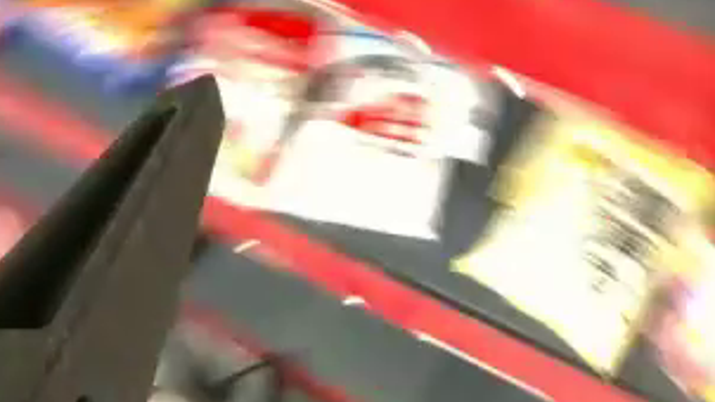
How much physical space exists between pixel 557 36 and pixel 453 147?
0.401 metres

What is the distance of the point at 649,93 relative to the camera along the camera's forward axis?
234mm

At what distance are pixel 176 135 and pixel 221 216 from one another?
588mm

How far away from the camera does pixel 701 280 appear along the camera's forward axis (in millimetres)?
510

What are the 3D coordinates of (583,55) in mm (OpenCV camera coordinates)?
(71, -46, 238)

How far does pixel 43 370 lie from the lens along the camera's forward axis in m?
0.081

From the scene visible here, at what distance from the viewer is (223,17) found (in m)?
0.716

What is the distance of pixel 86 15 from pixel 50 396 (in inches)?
28.51

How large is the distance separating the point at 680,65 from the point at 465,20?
7.0 centimetres

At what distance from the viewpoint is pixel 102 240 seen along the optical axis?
0.097 meters

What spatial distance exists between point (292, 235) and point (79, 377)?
0.584 meters

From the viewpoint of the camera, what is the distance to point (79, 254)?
0.096 m

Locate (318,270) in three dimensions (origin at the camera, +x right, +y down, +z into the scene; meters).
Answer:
(-0.030, 0.057, 0.672)

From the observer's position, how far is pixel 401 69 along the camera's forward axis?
25.93 inches

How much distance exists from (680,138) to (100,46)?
61.1 cm

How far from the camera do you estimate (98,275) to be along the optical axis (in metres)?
0.092

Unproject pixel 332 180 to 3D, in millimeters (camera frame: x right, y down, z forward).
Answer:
(-19, -18, 668)

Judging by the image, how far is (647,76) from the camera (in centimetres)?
23.2
